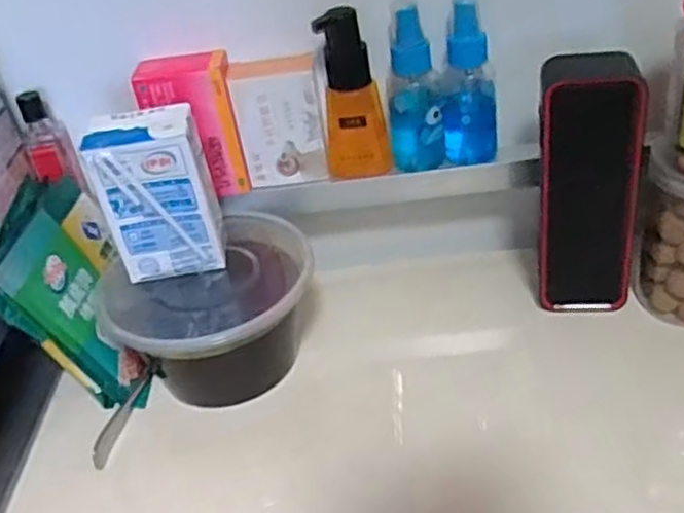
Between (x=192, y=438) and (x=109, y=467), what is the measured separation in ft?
0.175

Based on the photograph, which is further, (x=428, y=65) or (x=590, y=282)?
(x=590, y=282)

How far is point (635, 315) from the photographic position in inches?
20.97

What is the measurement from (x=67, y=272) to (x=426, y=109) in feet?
0.875

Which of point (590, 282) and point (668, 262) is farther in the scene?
point (590, 282)

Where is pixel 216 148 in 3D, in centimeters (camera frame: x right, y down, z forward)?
(-8.7, -7.5, 53.4)

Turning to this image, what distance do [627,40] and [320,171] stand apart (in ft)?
0.767

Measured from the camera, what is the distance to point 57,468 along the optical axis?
49.2cm

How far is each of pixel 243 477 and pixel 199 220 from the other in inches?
6.47

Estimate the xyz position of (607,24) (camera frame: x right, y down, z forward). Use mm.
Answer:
(186, -163, 523)

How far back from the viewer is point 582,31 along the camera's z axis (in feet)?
1.765

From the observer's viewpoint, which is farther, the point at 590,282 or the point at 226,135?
the point at 590,282

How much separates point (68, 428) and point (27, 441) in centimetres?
3.0

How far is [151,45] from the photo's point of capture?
1.811 feet

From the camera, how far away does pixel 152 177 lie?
1.535 feet

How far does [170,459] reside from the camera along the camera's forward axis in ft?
1.606

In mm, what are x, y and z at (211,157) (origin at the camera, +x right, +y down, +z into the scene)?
(-91, -69, 537)

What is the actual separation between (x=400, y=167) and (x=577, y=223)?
0.493 ft

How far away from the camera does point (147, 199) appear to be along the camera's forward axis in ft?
1.565

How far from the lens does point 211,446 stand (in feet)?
1.615

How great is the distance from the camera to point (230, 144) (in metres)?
0.537
